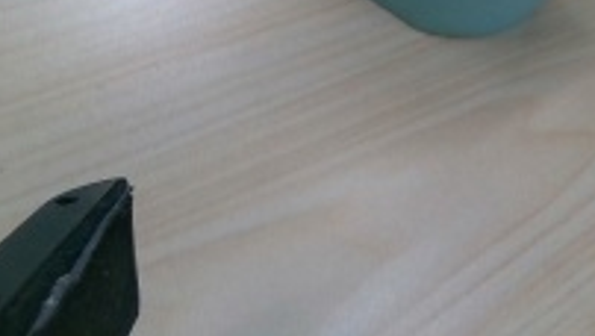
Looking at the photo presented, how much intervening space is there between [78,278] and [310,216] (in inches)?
3.52

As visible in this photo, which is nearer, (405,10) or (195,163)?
(195,163)

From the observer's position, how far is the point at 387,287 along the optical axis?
15.4 cm

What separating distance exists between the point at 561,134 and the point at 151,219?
121 millimetres

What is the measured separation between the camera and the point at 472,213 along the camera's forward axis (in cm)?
16.9

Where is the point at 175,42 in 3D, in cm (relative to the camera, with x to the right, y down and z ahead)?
(-3.6, -3.7, 19.1)

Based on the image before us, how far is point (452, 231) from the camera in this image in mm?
165

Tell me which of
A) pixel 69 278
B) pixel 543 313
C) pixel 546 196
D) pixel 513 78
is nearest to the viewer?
pixel 69 278

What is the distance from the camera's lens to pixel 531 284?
6.24 inches

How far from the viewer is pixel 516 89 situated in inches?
7.75

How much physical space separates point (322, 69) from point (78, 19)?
2.93 inches

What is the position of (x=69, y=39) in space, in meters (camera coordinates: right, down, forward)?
(-0.066, -0.037, 0.187)

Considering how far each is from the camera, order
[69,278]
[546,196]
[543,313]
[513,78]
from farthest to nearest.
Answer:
[513,78]
[546,196]
[543,313]
[69,278]

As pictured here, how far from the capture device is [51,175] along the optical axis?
160 mm

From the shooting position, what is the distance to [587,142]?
0.188 m

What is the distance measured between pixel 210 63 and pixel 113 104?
3.1cm

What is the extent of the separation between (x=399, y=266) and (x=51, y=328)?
101mm

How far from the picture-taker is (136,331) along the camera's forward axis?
14.0cm

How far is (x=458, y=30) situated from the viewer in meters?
0.203

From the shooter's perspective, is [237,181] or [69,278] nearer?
[69,278]

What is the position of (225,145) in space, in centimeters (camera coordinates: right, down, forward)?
(-1.9, -0.6, 17.2)

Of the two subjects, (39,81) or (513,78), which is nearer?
(39,81)

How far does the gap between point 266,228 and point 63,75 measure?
0.073m
